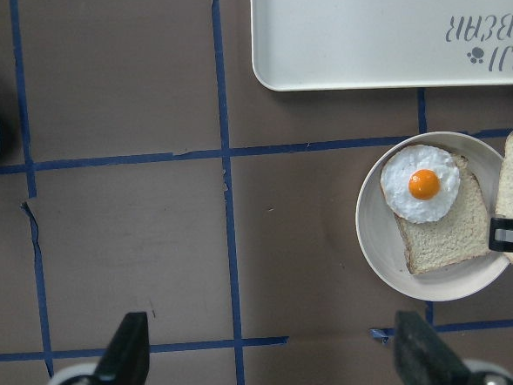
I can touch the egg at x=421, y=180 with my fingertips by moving 192 millimeters right, 20 millimeters up and 299 millimeters forward.
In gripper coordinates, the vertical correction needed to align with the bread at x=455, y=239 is 50 millimeters down.
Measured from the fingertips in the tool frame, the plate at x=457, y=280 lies 250 millimeters right, 102 millimeters down and 315 millimeters forward.
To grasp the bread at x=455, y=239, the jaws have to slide right.
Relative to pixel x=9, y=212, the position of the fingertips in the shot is lower.
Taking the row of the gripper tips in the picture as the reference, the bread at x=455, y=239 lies above it.
